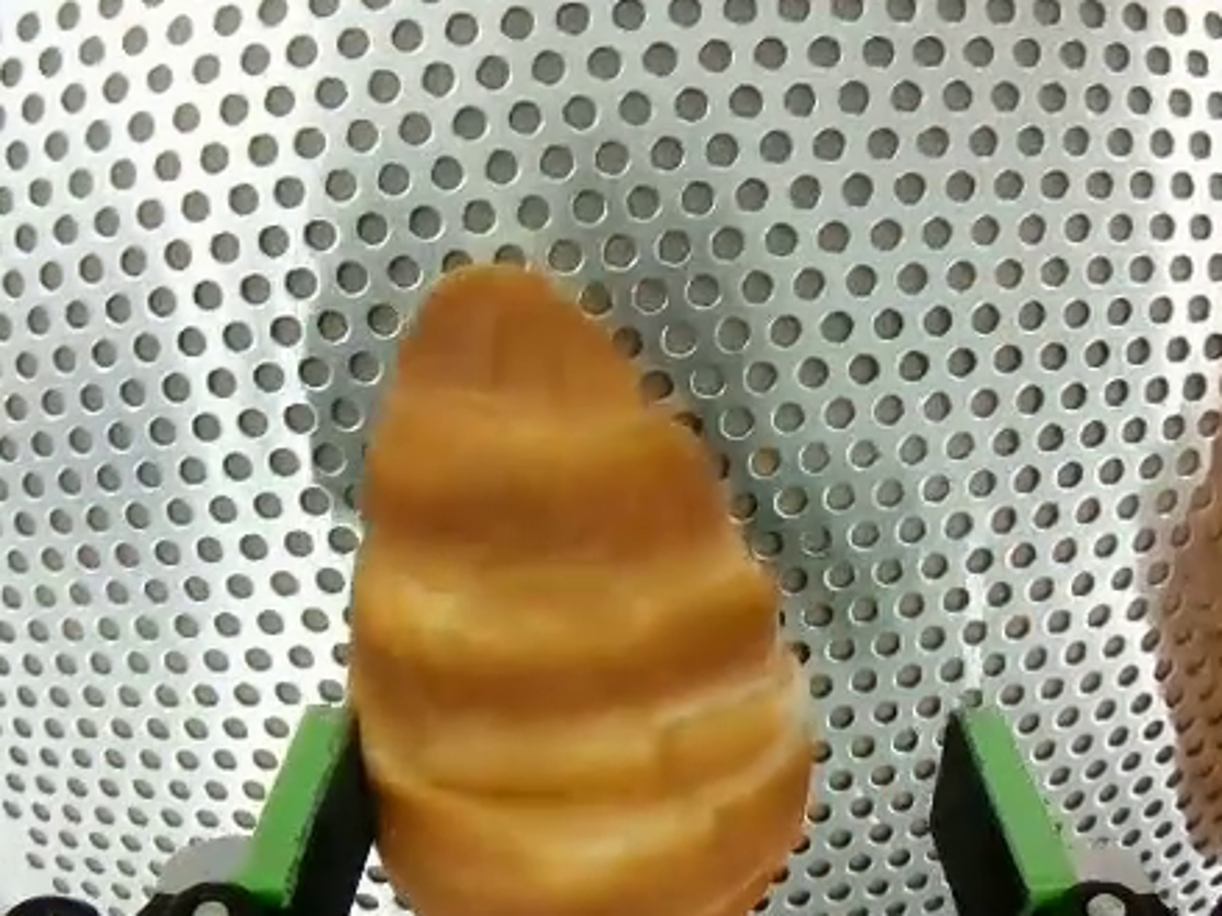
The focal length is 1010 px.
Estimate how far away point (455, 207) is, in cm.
14.3
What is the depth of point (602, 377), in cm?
12.9
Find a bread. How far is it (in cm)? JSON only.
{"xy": [577, 689], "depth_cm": 12.1}
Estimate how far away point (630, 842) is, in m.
0.122
